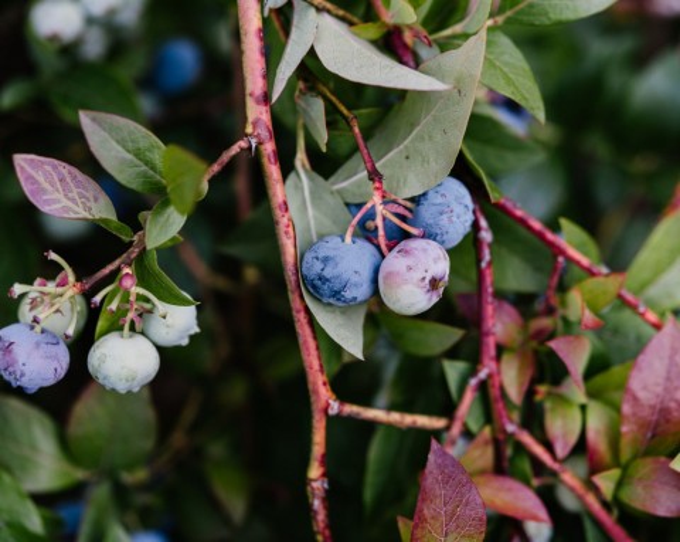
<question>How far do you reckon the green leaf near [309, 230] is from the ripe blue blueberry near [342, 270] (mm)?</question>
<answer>I get 23 mm.</answer>
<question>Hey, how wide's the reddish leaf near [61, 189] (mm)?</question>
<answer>That'd be about 10 mm.</answer>
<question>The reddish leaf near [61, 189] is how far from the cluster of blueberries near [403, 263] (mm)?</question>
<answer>roughly 69 mm</answer>
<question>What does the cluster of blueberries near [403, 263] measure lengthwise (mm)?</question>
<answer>Approximately 35 mm.</answer>
